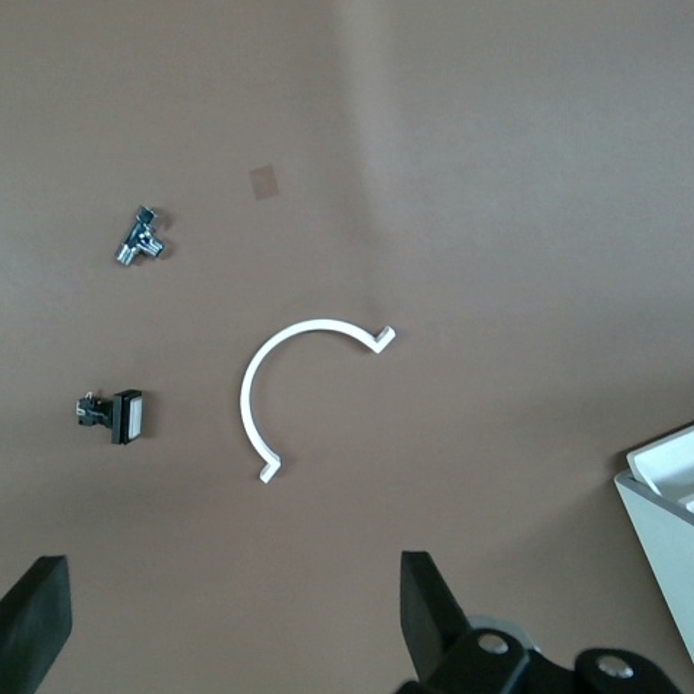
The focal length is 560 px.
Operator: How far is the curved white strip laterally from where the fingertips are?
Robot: 57 mm to the right.
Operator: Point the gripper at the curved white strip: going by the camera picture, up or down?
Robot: Up.
